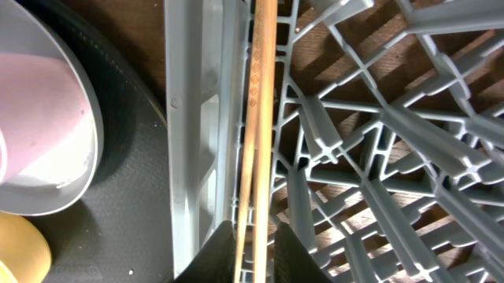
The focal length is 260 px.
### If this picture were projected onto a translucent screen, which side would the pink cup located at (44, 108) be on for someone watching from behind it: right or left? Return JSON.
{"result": "right"}

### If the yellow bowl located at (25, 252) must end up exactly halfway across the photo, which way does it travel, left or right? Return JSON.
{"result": "right"}

